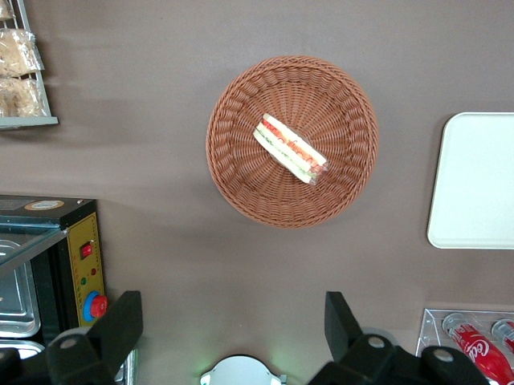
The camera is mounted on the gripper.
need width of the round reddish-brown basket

29.2 centimeters

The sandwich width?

5.0 centimeters

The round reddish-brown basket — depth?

57.6 centimeters

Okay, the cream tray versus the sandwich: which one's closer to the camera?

The sandwich

